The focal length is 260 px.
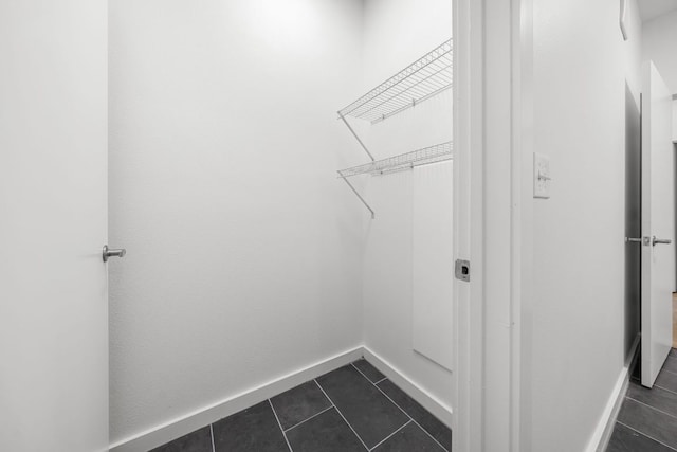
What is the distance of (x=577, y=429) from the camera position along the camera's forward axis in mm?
914

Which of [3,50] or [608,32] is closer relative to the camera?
[3,50]

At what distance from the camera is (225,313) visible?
136cm

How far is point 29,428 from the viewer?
51cm

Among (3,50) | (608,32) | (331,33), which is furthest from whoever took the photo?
(331,33)

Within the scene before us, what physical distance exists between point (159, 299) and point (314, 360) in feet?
3.23

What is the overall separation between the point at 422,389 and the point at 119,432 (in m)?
1.46

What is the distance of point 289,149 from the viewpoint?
154cm

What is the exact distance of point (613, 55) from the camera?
1169mm

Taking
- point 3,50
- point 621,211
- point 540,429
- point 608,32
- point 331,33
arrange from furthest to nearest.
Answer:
point 331,33, point 621,211, point 608,32, point 540,429, point 3,50

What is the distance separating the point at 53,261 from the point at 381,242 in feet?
4.90

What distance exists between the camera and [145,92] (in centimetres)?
114

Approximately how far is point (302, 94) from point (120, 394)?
1.76 metres

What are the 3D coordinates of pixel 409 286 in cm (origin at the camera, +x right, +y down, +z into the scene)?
(43, 36, 155)

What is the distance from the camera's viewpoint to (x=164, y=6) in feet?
3.85

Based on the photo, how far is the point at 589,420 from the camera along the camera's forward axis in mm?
1026

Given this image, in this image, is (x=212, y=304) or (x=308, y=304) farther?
(x=308, y=304)

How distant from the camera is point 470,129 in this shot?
588mm

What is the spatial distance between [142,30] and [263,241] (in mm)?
1106

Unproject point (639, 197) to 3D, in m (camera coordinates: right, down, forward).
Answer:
(2.17, -0.21, 1.85)

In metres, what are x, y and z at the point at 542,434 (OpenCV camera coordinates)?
(0.54, 0.55, 0.68)

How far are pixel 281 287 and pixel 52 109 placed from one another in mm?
1180

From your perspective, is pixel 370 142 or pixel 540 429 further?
pixel 370 142
